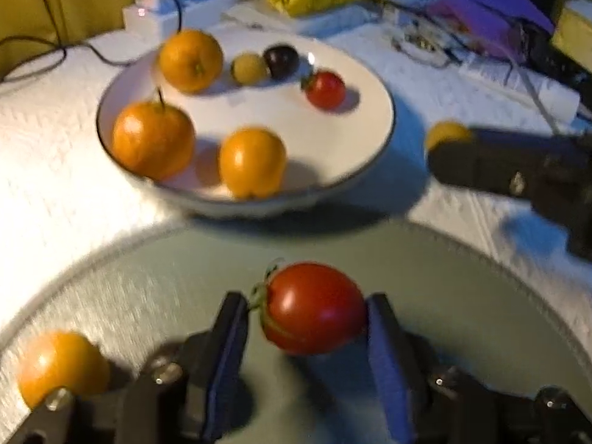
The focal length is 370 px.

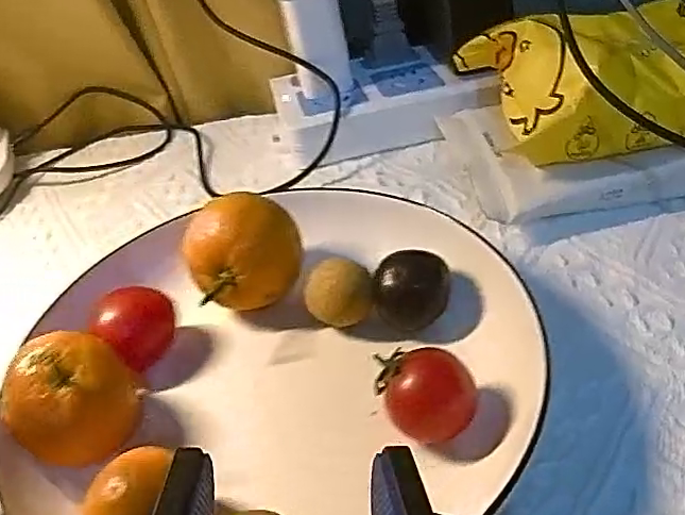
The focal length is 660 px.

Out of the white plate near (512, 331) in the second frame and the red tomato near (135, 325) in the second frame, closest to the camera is the white plate.
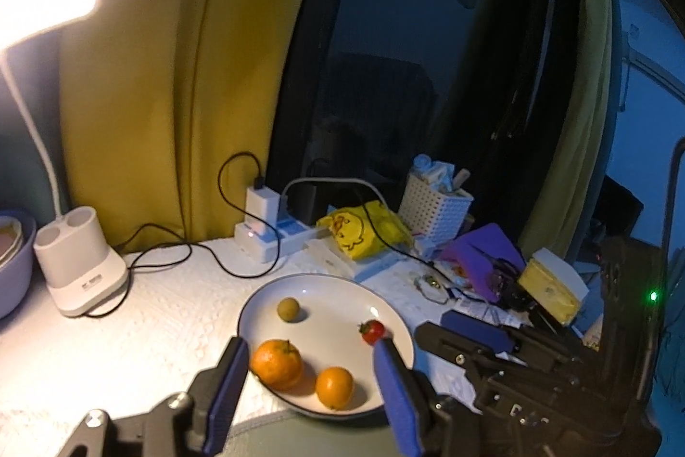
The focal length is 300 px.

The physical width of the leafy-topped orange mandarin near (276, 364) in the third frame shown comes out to five centimetres.
